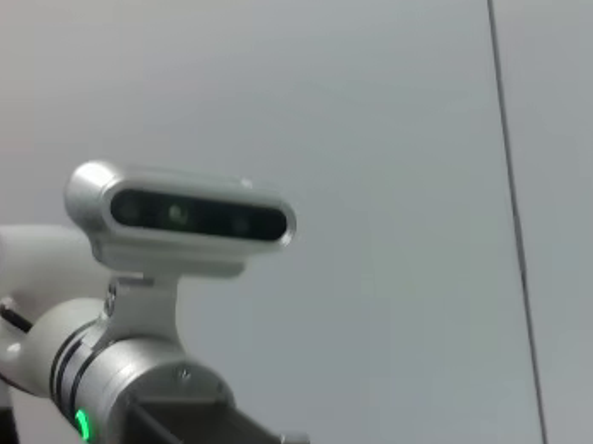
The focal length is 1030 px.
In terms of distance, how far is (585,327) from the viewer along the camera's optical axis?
80.5 cm

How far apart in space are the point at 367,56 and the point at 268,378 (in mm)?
259

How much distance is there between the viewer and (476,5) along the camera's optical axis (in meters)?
0.78

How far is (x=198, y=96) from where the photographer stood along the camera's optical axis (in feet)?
2.57

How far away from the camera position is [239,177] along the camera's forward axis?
0.79 metres

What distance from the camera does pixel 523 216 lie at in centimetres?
79.7

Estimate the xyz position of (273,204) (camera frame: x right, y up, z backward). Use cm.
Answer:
(-1.0, 0.8, -47.2)

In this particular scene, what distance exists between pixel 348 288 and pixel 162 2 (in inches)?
9.96

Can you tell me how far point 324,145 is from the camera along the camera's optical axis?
788 mm

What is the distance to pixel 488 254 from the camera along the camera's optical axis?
799 mm

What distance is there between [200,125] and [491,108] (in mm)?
222

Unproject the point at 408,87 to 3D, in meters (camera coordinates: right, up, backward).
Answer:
(0.085, 0.102, -0.785)

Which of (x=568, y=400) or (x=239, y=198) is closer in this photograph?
(x=239, y=198)

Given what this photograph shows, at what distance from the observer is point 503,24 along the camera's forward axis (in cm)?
78.4

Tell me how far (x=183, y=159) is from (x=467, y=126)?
0.714ft

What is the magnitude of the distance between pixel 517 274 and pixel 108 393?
43.1cm

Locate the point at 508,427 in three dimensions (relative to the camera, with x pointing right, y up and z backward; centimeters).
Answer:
(17.0, -16.5, -81.0)

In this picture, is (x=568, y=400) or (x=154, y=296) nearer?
(x=154, y=296)

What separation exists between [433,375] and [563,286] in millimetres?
124

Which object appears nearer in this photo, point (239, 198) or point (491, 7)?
point (239, 198)

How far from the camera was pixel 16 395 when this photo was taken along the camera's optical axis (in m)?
0.81
